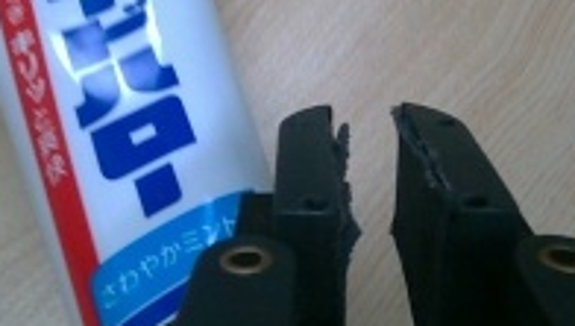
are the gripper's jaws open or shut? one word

open

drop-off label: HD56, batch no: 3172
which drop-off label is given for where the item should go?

the drop-off label is HD56.

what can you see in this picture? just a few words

a toothpaste tube and black gripper jaws

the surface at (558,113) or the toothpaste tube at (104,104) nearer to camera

the toothpaste tube at (104,104)

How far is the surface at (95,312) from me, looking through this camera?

~103 mm

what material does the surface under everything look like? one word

wood

